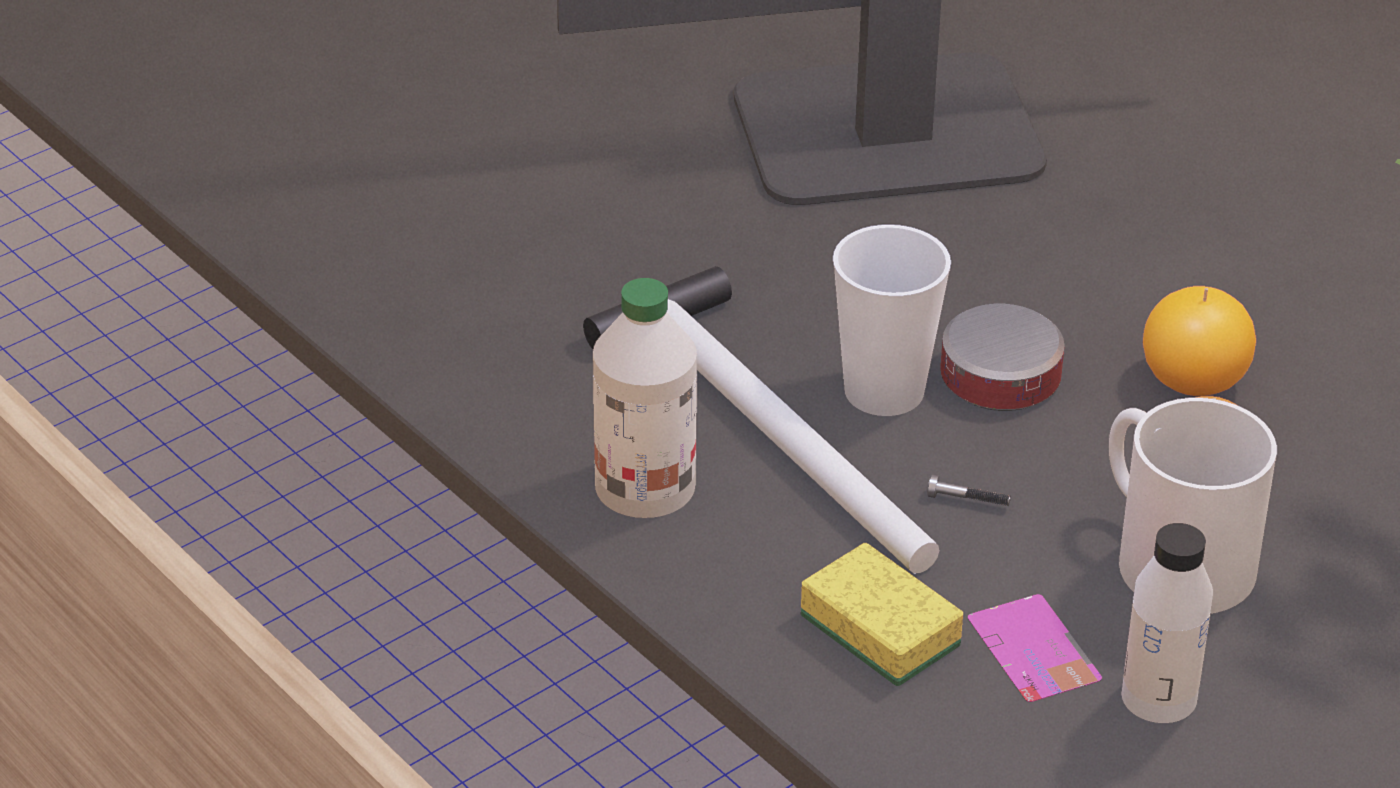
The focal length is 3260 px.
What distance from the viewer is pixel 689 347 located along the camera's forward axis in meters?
2.124

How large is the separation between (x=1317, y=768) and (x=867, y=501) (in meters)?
0.347

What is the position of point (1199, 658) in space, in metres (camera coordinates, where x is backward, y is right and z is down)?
(-2.009, 0.308, 0.163)

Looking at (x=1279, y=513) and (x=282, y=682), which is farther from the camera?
(x=1279, y=513)

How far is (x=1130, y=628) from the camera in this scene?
2012mm

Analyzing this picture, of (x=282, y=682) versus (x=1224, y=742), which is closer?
(x=282, y=682)

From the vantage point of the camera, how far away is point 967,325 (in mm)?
2284

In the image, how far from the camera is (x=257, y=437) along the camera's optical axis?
3192mm

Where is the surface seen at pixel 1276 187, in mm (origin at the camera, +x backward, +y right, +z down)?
(-2475, 438, -157)

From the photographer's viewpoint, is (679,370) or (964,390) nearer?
(679,370)

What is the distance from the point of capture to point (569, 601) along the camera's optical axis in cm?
301.4

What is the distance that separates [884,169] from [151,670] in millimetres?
767

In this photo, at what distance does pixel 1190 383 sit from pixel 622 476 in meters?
0.405

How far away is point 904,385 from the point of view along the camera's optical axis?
2.243 meters

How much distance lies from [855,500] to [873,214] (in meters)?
0.351

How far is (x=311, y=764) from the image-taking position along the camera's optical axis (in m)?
1.827

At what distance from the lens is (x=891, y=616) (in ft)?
6.762

